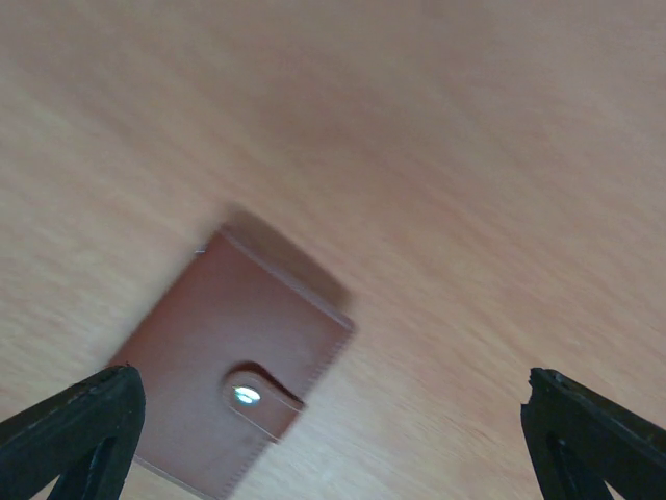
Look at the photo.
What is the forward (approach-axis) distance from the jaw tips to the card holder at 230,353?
About 6.6 centimeters
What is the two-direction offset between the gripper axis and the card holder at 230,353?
4.5 centimeters to the left, 4.6 centimeters down
